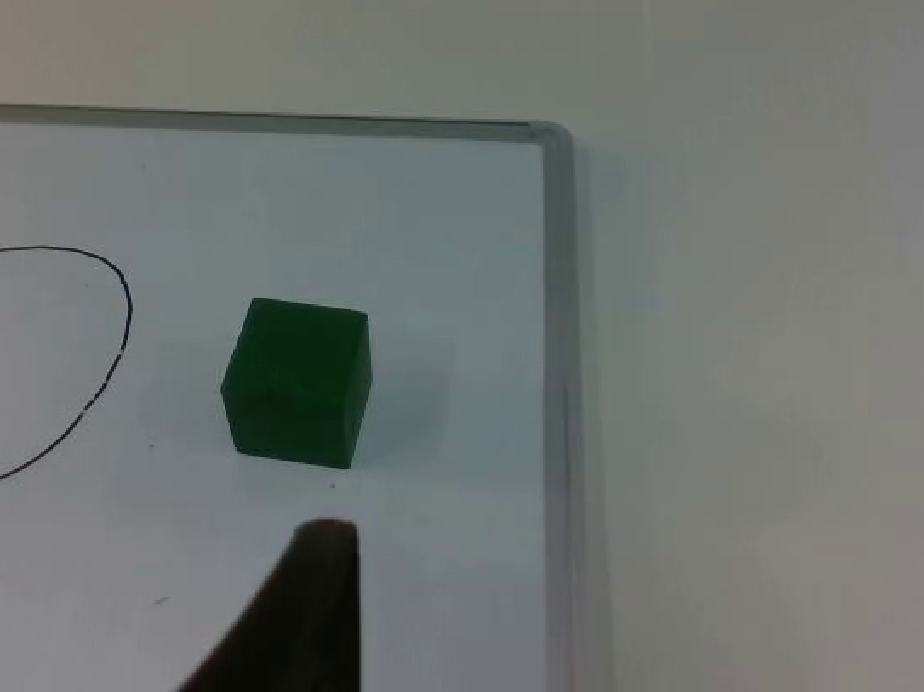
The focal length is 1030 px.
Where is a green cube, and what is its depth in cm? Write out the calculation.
Location: (296, 381)
Opposite edges: (285, 460), (307, 305)
Apparent size = sqrt((307 - 285)^2 + (460 - 305)^2) = 157 px
Physical size: about 6.5 cm
Depth = focal length * physical size / apparent size = 1030 * 6.5 / 157 = 42.6 cm
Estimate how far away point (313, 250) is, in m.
0.52
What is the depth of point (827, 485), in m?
0.42
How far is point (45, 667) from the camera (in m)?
0.38
